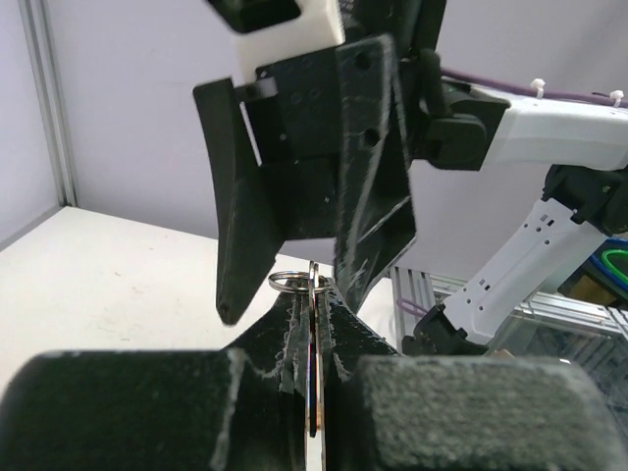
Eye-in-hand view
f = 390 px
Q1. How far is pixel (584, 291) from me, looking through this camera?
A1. From the viewpoint of this photo, pixel (584, 291) is 101.5 cm away.

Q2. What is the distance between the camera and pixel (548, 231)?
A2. The distance from the camera to pixel (548, 231) is 43.0 cm.

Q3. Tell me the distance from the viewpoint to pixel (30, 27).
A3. Relative to the camera, pixel (30, 27) sits at a depth of 65.3 cm.

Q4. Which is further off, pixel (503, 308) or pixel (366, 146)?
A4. Measured from the camera, the farther of pixel (503, 308) and pixel (366, 146) is pixel (503, 308).

